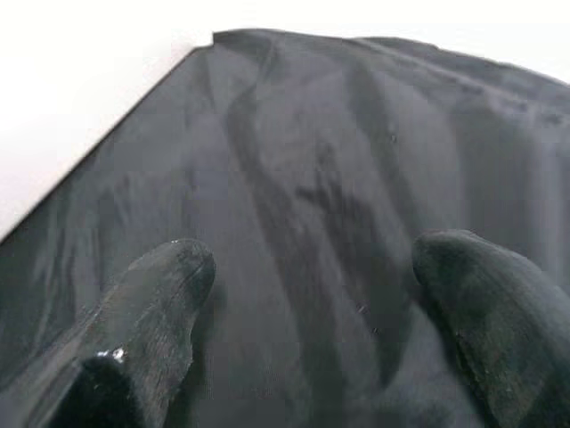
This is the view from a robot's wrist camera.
[request] Estimate depth: the surface at [368, 213].
[reply] 12.9 cm
[request] Checking: how far is the surface at [397, 267] from my camera right now?
[reply] 11.4 cm
[request] Which one is more distant from the lens: the surface at [135, 361] or the surface at [297, 384]?
[reply] the surface at [297, 384]
[request] The surface at [346, 215] — depth?
[reply] 13.2 cm
[request] Which is nearer to the camera, would you say: the surface at [467, 348] or the surface at [248, 307]?
[reply] the surface at [467, 348]
[request] Between the surface at [368, 213] and the surface at [297, 384], what's the distance?
[reply] 6.2 cm
